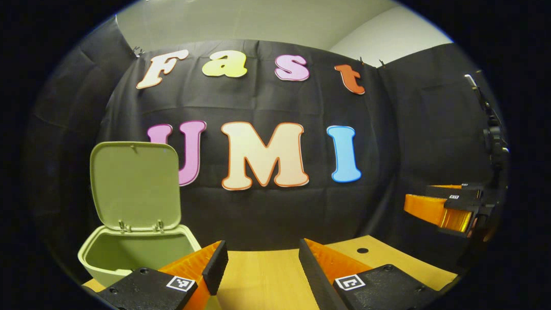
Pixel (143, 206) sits 23.4cm from the camera.
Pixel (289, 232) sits 64.8cm from the camera.
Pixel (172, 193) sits 27.9cm from the camera.
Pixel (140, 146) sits 23.5cm from the camera.
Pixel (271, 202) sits 64.6cm from the camera.
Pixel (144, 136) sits 58.6cm from the camera.
